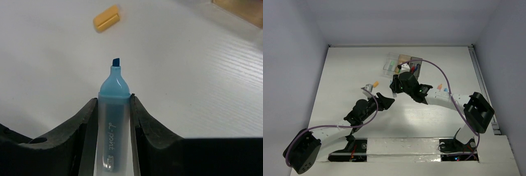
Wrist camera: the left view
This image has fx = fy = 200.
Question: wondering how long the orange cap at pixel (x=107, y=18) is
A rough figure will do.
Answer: It measures roughly 4 centimetres.

